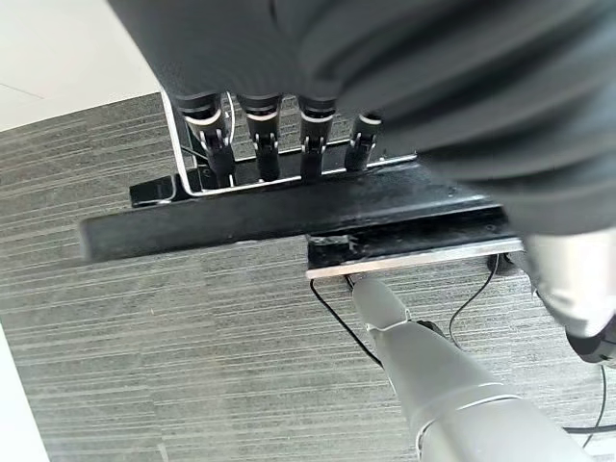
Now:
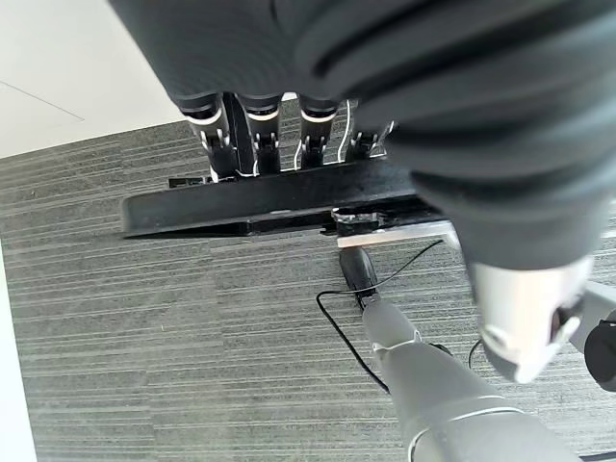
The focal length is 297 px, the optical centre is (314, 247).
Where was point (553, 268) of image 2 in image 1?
moved
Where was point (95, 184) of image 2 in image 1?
[64, 167]
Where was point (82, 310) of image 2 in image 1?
[68, 298]
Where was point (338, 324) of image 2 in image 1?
[326, 300]
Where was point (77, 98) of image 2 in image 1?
[33, 78]
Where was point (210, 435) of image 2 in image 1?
[209, 407]
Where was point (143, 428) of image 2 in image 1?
[144, 405]
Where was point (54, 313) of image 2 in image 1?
[39, 302]
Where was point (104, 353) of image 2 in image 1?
[96, 339]
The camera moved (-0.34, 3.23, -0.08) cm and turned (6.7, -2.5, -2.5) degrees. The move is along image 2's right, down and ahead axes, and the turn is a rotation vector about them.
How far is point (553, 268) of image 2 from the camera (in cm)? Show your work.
In image 1: it moved, so can't triangulate
Estimated depth ≈ 10.5 cm
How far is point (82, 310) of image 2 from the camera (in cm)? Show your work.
In image 1: (68, 298)
Lens distortion: small
With the camera's turn undone = (68, 298) rotated by (-6.7, 2.5, 2.5) degrees = (81, 322)
Parallax in y = 322 - 310 = 12 px
Pixels from centre = 322 - 247 = 75 px
Depth = (focal length × move down - pixels from centre × move ahead) / parallax = (297 × 3.23 - 75 × (-0.08)) / 12 = (959.31 - (-6)) / 12 = 965.31 / 12 = 80.4 cm
